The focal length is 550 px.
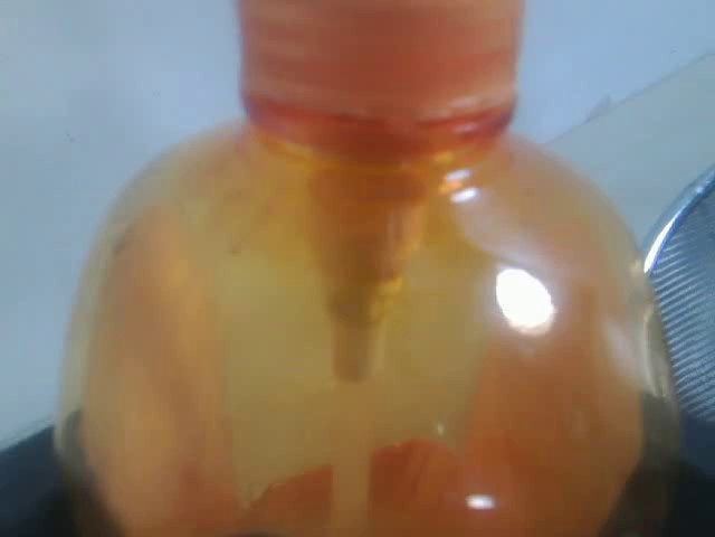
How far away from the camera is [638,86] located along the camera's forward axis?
1.304 ft

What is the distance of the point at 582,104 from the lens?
39.7 cm

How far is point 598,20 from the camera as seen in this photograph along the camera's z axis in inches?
14.29

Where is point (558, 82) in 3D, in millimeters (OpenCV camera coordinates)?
(140, -111, 382)

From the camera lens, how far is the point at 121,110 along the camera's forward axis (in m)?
0.312

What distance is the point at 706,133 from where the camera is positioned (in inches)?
13.61

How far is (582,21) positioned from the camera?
1.184 ft

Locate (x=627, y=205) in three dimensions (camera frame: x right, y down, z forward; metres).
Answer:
(0.164, -0.023, 0.334)

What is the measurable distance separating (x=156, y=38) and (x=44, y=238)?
134mm

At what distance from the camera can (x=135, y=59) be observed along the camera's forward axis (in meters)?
0.305

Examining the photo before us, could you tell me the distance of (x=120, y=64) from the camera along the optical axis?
30.4cm

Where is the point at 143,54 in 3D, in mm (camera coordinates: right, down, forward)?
(-117, -104, 306)

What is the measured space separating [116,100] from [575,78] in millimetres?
297

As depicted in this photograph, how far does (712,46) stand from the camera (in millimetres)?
389
